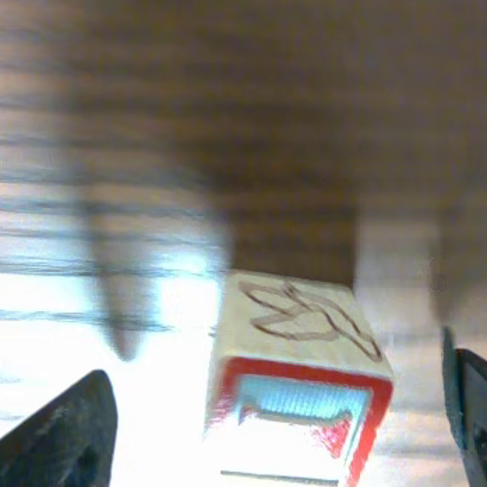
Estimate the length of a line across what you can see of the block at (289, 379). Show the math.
Physical size ≈ 3.0 cm
Edges: (210, 369), (390, 392)
Size in the image = √((390 − 210)² + (392 − 369)²) = 181 px
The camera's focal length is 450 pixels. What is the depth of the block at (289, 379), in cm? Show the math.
Depth = focal length × physical size / size in the image = 450 × 3.0 / 181 = 7.5 cm
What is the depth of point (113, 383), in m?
0.105
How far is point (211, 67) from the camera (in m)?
0.082
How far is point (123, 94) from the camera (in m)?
0.082
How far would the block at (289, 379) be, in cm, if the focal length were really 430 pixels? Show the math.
Depth = focal length × physical size / size in the image = 430 × 3.0 / 181 = 7.1 cm
